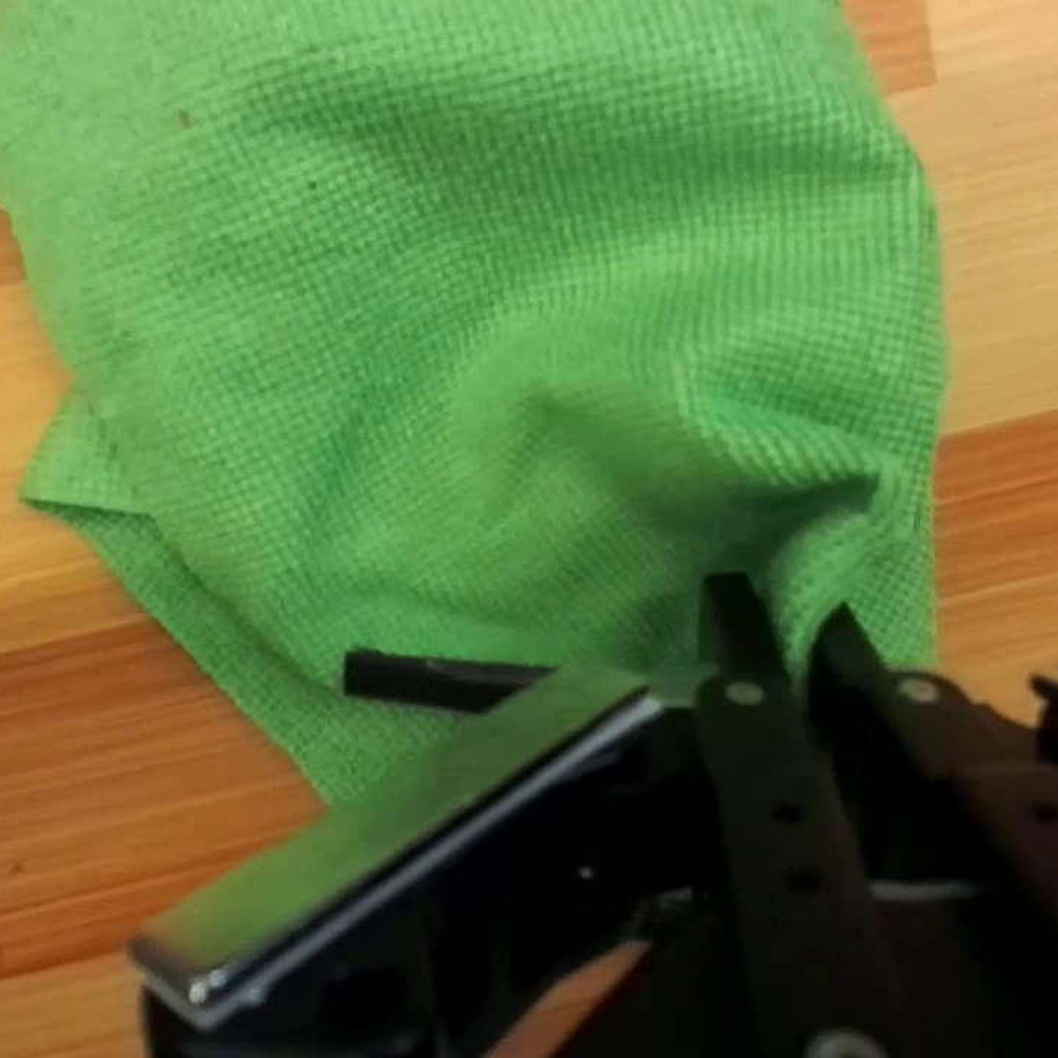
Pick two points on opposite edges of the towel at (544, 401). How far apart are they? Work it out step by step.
Actual span ≈ 14.2 cm
Endpoints: (63, 401), (944, 401)
Apparent span = 944 - 63 = 881 px
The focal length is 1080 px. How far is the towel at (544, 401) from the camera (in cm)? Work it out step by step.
Depth = focal length × actual span / apparent span = 1080 × 14.2 / 881 = 17.4 cm
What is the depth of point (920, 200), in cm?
16.6
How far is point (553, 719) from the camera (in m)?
0.117
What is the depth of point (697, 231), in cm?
16.8
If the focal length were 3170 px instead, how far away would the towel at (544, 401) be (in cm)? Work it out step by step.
Depth = focal length × actual span / apparent span = 3170 × 14.2 / 881 = 51.1 cm
